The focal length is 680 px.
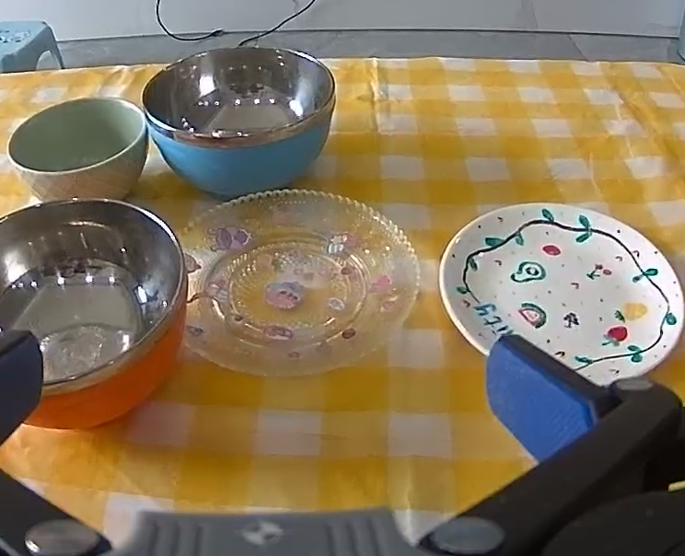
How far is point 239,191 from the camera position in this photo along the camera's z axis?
43.0 cm

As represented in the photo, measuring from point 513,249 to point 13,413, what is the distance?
1.136 ft

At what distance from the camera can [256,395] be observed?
13.51 inches

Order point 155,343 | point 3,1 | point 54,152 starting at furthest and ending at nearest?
point 3,1 > point 54,152 > point 155,343

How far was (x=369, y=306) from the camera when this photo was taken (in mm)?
380

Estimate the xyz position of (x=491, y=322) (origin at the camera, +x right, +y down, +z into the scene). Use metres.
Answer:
(0.081, 0.025, 0.371)

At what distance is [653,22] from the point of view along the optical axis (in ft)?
5.171

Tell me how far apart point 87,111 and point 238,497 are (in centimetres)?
29.9

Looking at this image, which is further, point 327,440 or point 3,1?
point 3,1

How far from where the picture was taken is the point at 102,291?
0.333 m

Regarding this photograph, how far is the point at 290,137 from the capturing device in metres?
0.406

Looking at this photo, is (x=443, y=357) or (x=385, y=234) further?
(x=385, y=234)

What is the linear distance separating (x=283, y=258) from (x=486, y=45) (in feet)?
4.283

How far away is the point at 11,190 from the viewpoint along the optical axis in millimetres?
466

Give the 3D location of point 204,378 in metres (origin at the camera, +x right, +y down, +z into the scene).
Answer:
(-0.070, 0.053, 0.350)

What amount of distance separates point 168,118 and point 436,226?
192 millimetres

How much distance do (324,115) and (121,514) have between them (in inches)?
10.21

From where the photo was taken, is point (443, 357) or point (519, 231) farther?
point (519, 231)

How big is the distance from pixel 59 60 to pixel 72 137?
1078mm

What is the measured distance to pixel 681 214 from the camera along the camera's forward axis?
443 millimetres

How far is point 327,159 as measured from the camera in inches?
19.44

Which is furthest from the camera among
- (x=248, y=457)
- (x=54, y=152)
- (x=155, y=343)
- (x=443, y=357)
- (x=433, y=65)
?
(x=433, y=65)

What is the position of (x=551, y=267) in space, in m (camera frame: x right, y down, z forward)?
(0.126, -0.004, 0.403)
